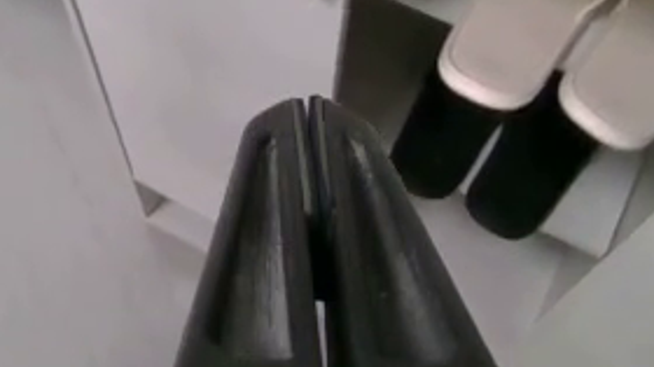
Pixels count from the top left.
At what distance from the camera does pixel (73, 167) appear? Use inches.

52.2

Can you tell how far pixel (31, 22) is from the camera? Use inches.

55.2

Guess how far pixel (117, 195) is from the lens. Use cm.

129.8

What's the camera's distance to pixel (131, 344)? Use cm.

118.3

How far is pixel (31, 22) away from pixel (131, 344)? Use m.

0.658

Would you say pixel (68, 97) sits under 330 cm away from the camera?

yep

